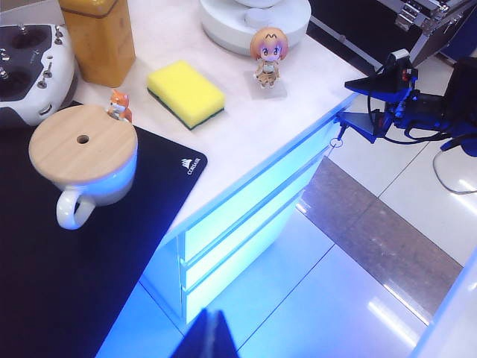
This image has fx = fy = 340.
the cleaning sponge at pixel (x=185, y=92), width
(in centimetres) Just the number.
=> 7.4
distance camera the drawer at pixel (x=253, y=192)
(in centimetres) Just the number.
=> 55.4
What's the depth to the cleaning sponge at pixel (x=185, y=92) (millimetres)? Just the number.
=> 485
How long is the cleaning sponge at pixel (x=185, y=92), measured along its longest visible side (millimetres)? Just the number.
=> 106
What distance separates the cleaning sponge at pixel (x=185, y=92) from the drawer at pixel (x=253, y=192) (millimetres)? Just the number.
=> 189
